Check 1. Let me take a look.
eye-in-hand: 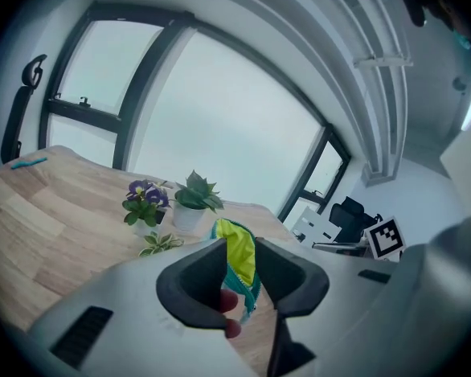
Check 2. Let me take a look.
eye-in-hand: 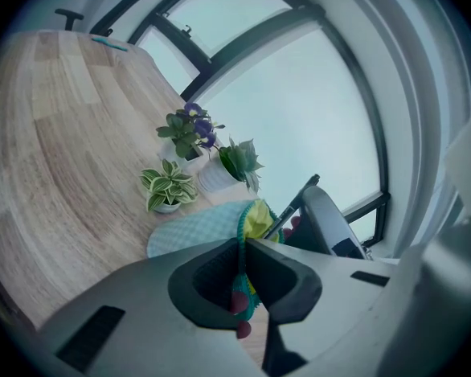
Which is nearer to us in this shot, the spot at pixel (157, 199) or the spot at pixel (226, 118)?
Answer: spot at pixel (157, 199)
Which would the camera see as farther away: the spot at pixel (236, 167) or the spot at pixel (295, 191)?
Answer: spot at pixel (295, 191)
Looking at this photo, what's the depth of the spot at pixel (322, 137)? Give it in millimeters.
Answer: 737
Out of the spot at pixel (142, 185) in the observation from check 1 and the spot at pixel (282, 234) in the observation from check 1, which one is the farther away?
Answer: spot at pixel (282, 234) in the observation from check 1
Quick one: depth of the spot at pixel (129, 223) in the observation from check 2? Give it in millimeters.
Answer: 150
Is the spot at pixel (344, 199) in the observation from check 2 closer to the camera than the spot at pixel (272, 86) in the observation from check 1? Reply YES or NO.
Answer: NO
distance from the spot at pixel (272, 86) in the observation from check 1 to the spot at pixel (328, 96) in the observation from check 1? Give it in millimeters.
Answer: 500
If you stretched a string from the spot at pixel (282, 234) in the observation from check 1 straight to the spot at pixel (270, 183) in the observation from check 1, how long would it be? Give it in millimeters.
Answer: 762
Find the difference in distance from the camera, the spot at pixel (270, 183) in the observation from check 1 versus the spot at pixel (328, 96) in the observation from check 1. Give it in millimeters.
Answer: 578
